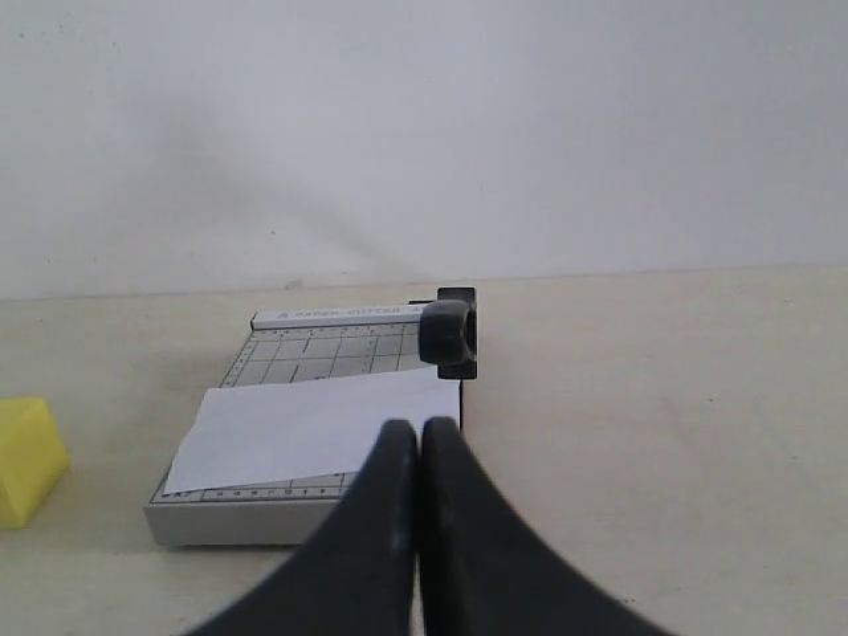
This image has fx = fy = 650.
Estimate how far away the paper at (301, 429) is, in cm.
42.3
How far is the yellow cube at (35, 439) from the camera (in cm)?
42.8
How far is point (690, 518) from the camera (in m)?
0.381
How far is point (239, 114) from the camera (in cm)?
63.6
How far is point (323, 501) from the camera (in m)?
0.367
